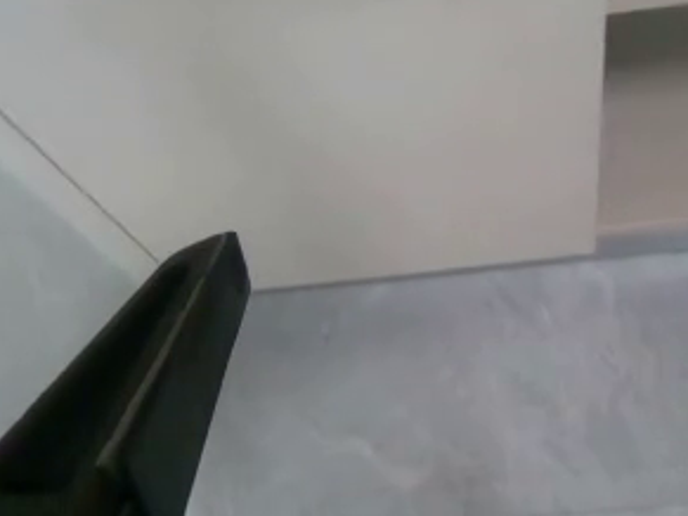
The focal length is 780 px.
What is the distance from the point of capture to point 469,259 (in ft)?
2.139

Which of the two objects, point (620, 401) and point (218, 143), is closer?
point (218, 143)

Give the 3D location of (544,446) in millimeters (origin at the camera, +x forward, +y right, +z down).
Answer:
(719, 194, 180)

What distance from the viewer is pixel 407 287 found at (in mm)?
808

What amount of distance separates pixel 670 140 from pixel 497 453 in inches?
13.32

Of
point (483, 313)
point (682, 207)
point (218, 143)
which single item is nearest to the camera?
point (218, 143)

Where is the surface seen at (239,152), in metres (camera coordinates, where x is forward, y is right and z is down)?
(0.525, -0.064, -0.068)

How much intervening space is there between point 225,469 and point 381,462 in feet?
0.509

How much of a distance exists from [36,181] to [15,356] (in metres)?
0.120

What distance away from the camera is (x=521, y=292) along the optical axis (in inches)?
30.58

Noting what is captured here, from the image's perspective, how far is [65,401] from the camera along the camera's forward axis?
0.304 feet

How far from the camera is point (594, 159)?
0.531 m

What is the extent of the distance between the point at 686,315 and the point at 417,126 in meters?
0.398

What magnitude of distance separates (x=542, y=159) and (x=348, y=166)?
135mm

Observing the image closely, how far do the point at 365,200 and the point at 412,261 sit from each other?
0.101 metres

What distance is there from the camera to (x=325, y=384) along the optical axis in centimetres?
79.3

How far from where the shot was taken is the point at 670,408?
70.2 centimetres

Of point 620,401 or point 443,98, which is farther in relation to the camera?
point 620,401

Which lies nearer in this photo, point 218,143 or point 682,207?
point 218,143

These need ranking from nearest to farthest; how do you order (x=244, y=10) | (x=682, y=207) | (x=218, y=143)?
1. (x=244, y=10)
2. (x=218, y=143)
3. (x=682, y=207)

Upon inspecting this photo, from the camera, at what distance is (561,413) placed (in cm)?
72.7

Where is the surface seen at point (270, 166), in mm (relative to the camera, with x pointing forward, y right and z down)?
(538, -46, -61)

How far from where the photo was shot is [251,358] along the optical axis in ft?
2.684
